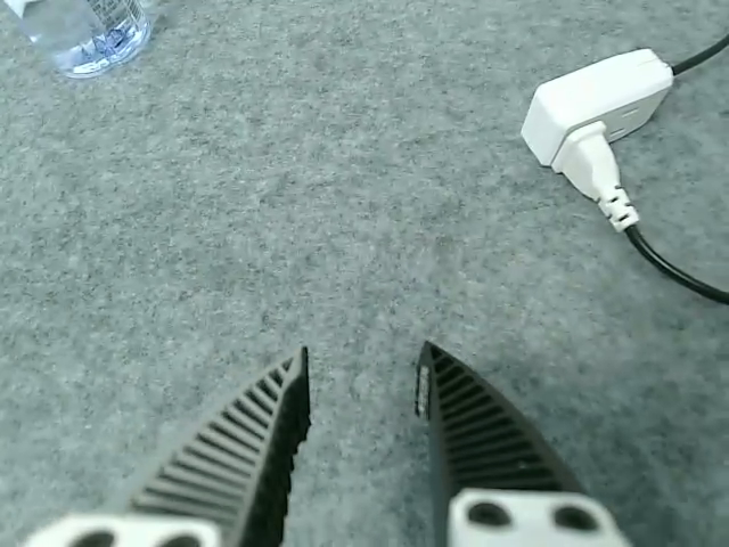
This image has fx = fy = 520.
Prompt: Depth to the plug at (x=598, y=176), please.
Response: 186 millimeters

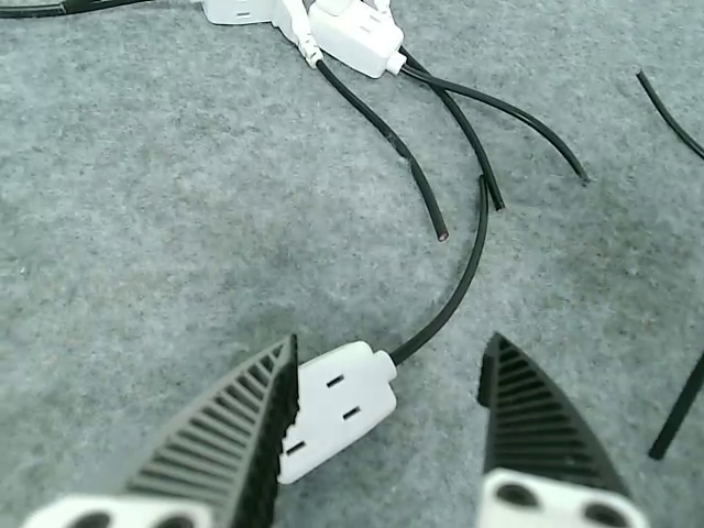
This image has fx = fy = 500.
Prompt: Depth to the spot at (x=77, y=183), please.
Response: 191 millimeters

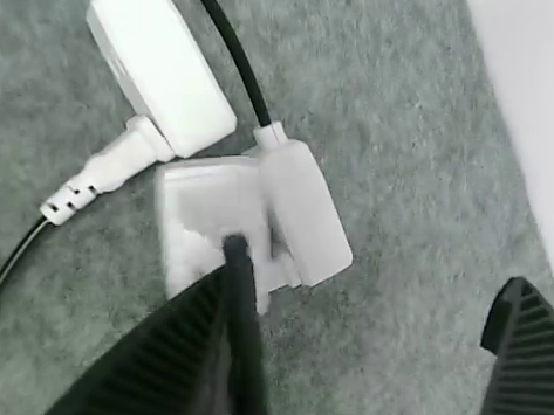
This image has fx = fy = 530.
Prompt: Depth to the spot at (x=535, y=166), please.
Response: 305 millimeters

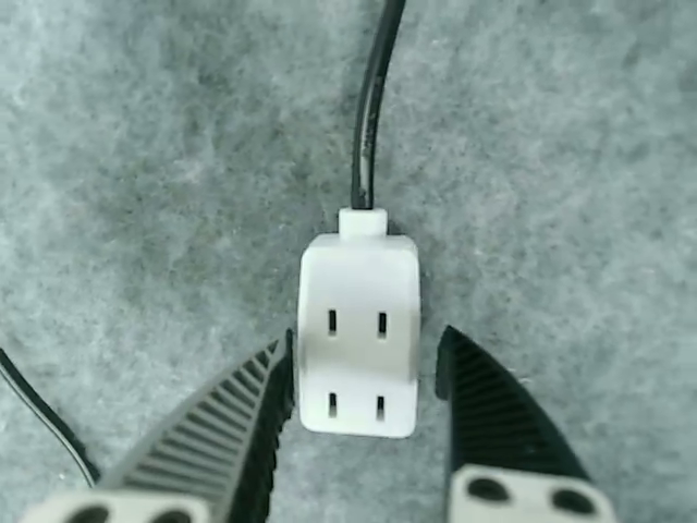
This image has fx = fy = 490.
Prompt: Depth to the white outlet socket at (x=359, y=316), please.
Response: 116 millimeters

